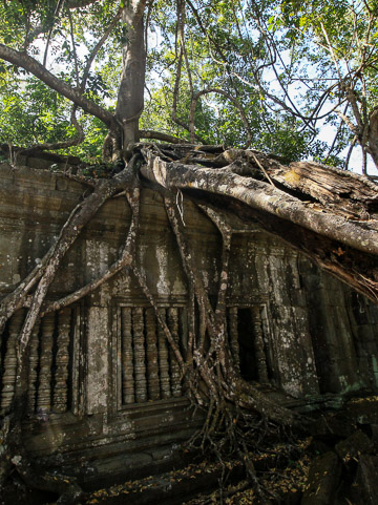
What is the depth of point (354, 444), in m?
3.348
